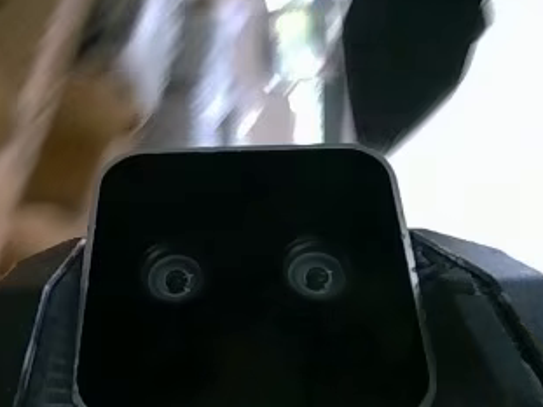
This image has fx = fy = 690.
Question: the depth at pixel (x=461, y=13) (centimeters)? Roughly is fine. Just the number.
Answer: 16

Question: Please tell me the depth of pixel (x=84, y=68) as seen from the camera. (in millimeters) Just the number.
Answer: 167

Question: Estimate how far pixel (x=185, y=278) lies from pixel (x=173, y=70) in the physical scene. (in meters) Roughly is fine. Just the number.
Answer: 0.14

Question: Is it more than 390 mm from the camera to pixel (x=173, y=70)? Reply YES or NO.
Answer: NO

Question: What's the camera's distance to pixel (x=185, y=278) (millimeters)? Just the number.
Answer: 87

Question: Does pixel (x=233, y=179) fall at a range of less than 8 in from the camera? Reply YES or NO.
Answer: YES

